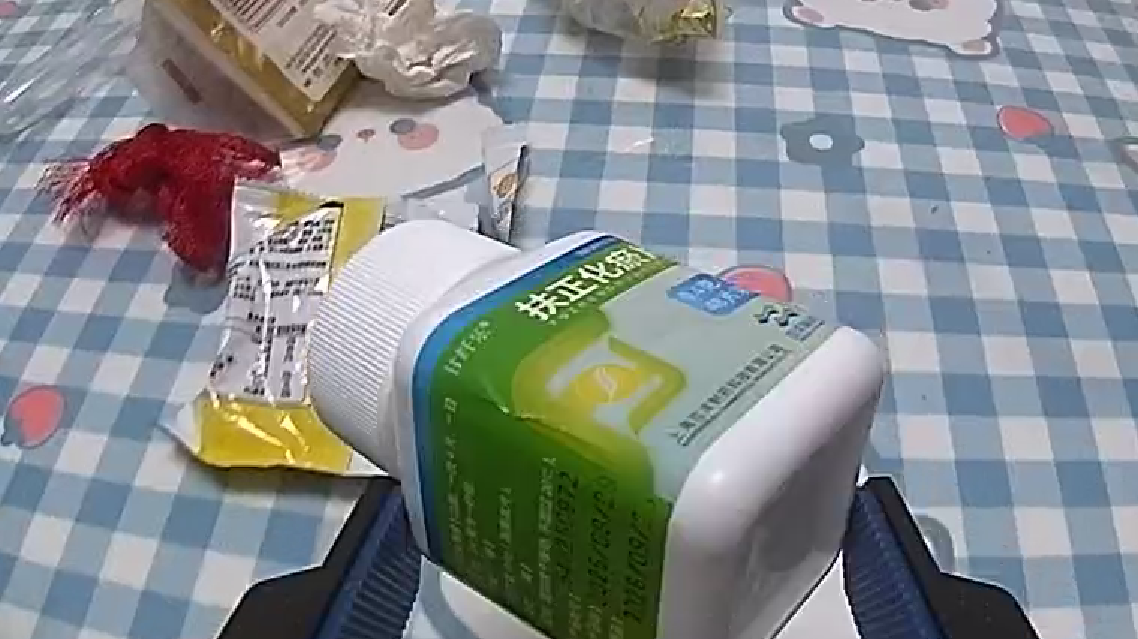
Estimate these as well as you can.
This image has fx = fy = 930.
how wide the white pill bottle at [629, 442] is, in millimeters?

46 millimeters

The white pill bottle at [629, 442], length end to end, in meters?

0.068 meters

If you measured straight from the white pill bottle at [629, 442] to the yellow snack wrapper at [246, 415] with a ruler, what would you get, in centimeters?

17.7 centimeters

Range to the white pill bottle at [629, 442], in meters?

0.088 meters

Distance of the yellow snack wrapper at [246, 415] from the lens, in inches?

9.0 inches

